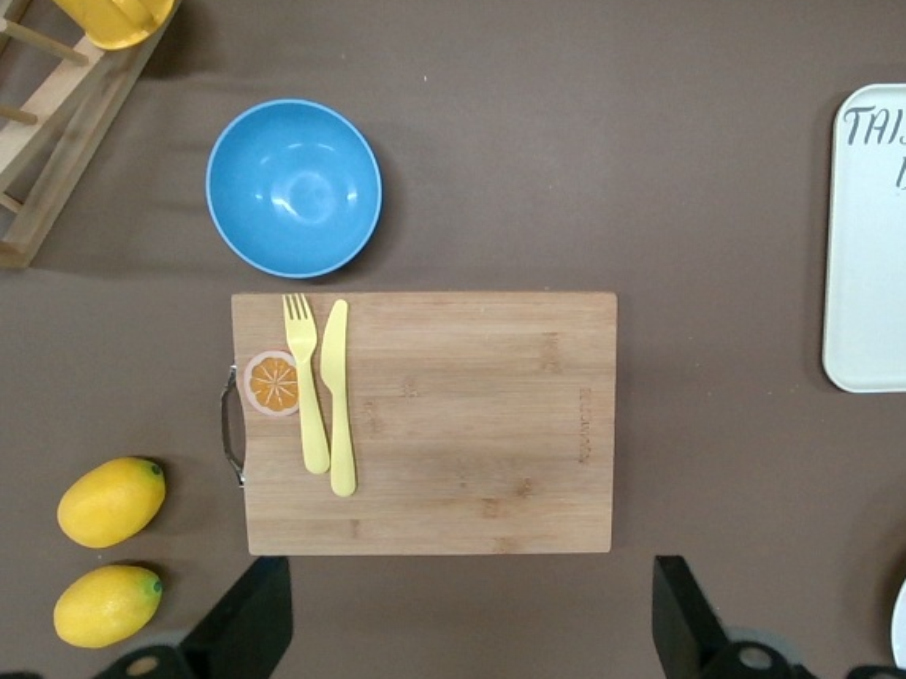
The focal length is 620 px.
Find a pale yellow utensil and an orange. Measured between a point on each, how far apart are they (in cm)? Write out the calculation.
Pale yellow utensil: pixel (301, 330), depth ≈ 52.1 cm
Orange: pixel (270, 379), depth ≈ 52.8 cm
Difference in the image plane ≈ 5.2 cm
Depth difference = 52.8 - 52.1 = 0.7 cm
Distance = sqrt(difference in the image plane^2 + depth difference^2) = sqrt(5.2^2 + 0.7^2) = 5.2 cm
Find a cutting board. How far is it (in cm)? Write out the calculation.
Pixel: (483, 393)
Edge pixels: (244, 424), (613, 424)
Apparent size = 613 - 244 = 369 px
Physical size ≈ 32.4 cm
Distance = focal length * physical size / apparent size = 620 * 32.4 / 369 = 54.4 cm
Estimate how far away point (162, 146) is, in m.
0.515
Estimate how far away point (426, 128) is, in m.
0.517
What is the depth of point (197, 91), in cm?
50.9
